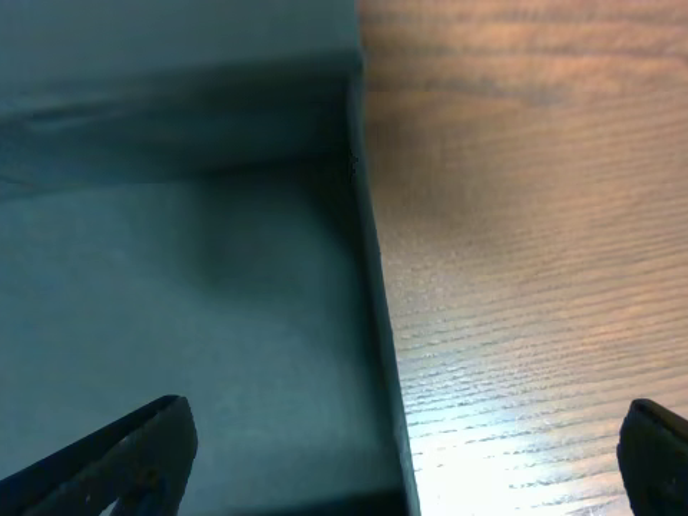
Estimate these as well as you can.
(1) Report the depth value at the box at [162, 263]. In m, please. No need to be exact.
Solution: 0.19
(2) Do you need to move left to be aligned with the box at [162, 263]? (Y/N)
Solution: Y
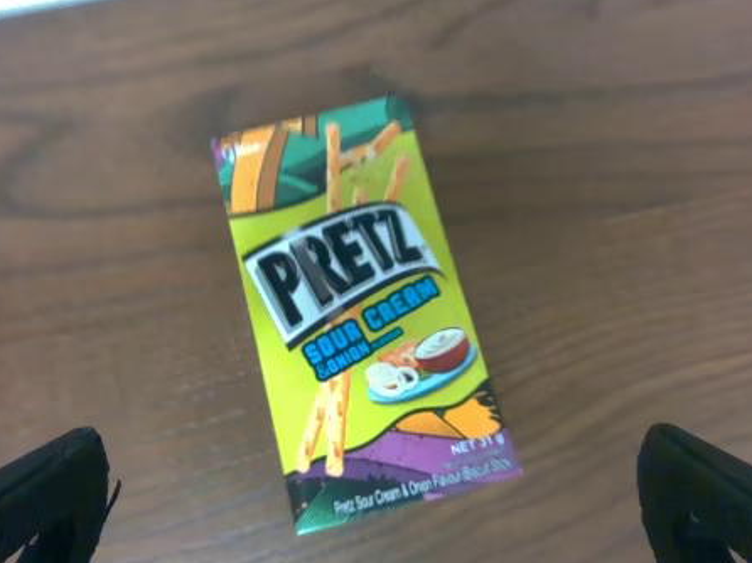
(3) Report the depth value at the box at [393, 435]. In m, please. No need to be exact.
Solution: 0.18
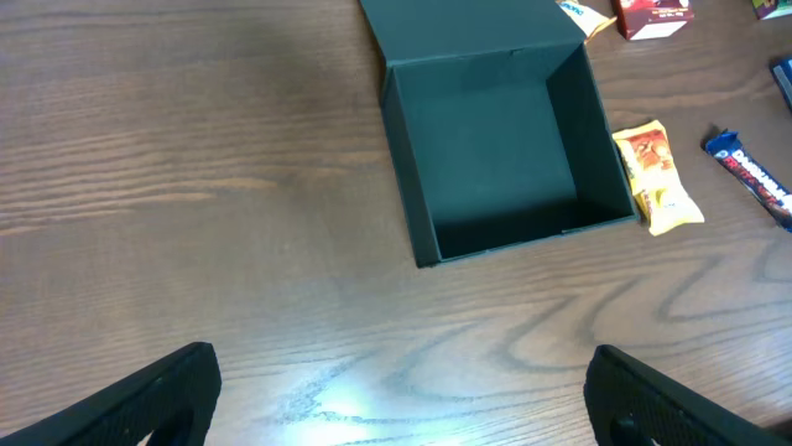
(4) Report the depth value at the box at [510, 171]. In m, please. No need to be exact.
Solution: 0.44
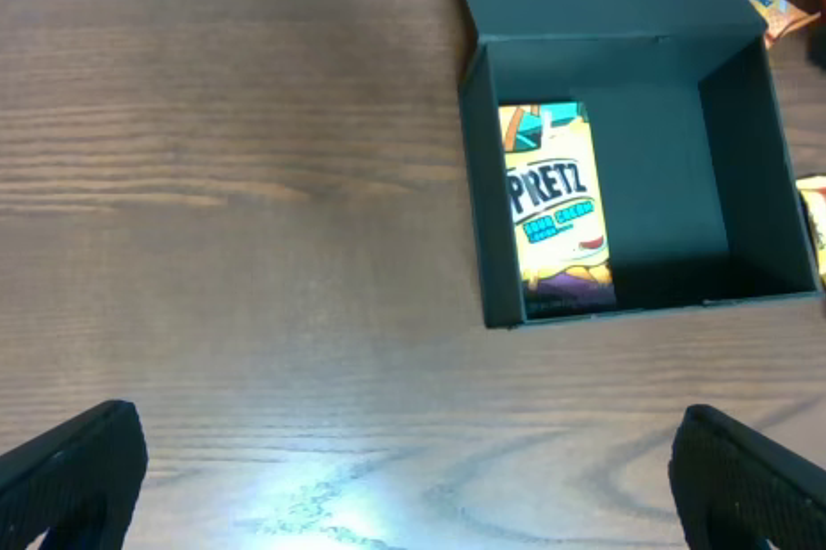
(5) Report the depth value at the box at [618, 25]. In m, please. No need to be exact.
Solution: 0.38
